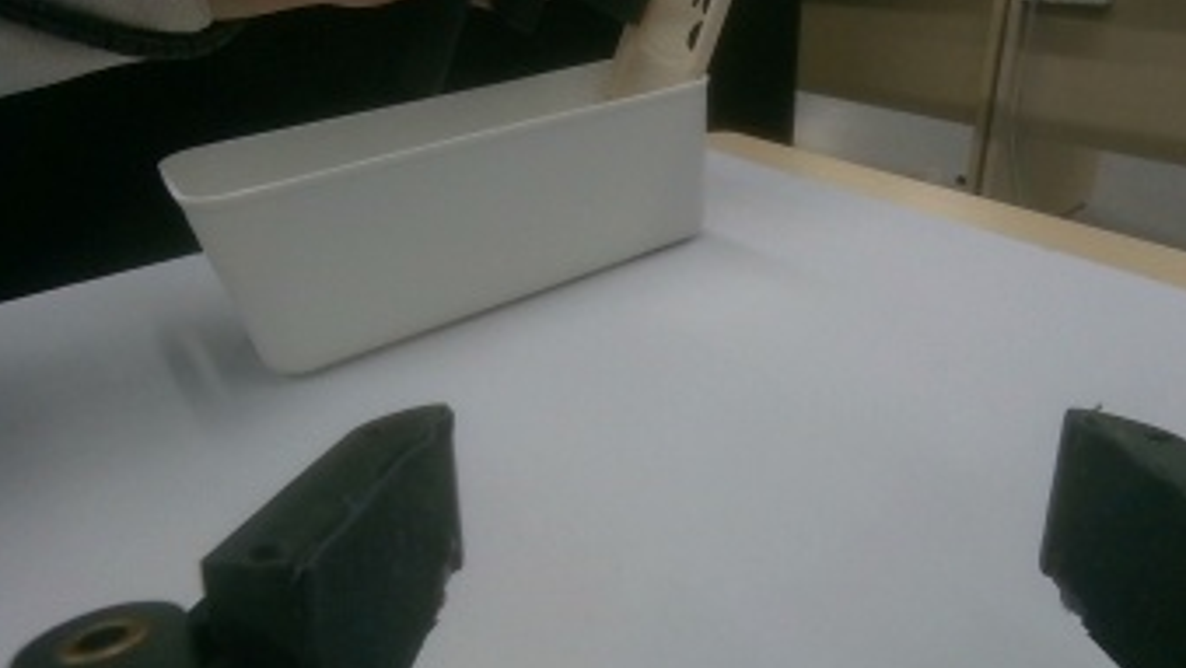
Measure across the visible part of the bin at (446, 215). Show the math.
Real span ≈ 26.2 cm
Opposite edges: (218, 276), (703, 95)
Span in pixels = √((703 − 218)² + (276 − 95)²) = 518 px
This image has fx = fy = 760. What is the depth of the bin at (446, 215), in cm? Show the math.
Distance from the camera = focal length × real span ÷ span in pixels = 760 × 26.2 ÷ 518 = 38.4 cm
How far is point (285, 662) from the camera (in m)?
0.06
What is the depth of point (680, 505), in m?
0.29
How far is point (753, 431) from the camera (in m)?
0.33
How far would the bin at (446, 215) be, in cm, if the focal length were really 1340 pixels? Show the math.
Distance from the camera = focal length × real span ÷ span in pixels = 1340 × 26.2 ÷ 518 = 67.8 cm
